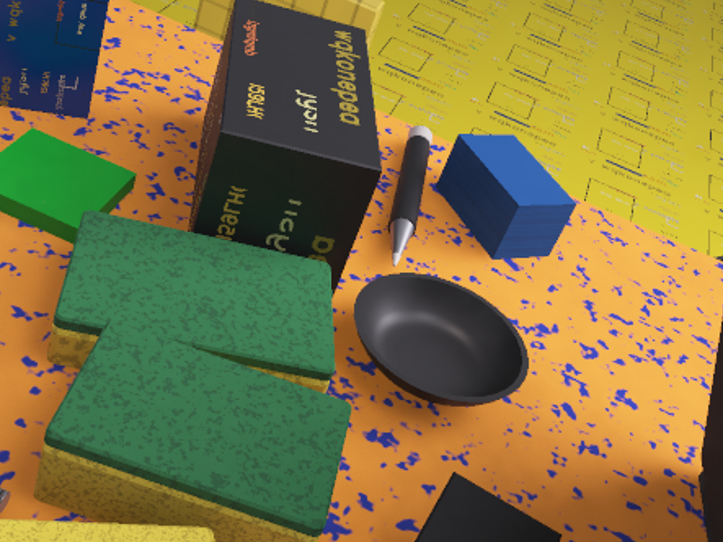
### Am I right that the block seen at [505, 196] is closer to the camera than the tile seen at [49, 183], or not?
No.

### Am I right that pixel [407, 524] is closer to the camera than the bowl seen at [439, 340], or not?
Yes.

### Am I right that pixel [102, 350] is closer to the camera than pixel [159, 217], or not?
Yes.

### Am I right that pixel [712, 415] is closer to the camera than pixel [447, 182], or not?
Yes.

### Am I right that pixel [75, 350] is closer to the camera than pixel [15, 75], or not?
Yes.

